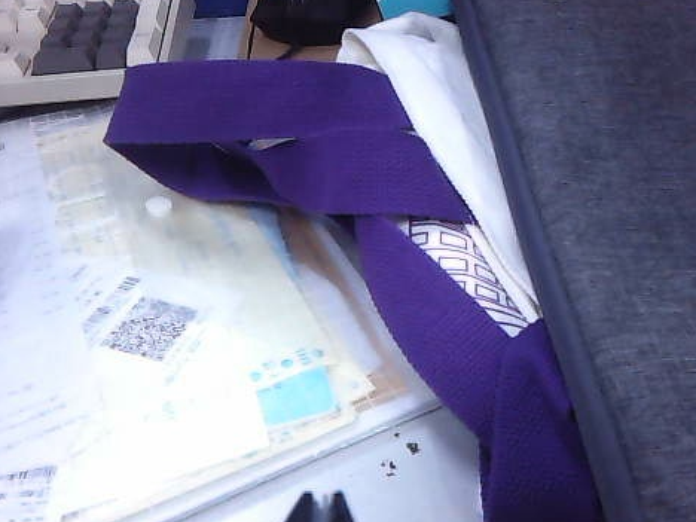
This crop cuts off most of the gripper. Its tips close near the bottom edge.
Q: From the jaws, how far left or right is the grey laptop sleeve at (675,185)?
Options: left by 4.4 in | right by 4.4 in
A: right by 4.4 in
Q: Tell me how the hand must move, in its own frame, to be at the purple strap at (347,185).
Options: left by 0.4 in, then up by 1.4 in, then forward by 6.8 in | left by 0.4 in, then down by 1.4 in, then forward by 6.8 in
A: left by 0.4 in, then down by 1.4 in, then forward by 6.8 in
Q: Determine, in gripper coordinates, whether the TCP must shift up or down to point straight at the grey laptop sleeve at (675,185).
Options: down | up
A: down
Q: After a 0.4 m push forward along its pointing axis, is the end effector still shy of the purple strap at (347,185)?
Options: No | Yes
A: No
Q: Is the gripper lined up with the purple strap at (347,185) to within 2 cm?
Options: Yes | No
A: No
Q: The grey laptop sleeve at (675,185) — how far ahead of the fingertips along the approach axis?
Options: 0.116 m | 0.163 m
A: 0.163 m
